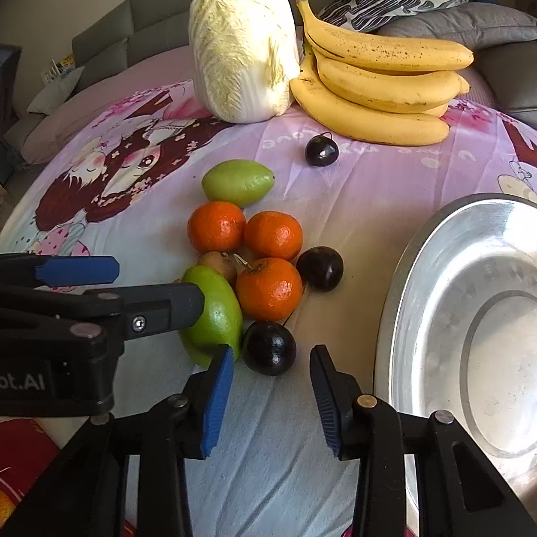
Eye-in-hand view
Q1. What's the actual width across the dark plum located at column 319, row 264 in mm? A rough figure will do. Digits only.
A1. 27

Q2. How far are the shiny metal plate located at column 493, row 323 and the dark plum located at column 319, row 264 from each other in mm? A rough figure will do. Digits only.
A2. 126

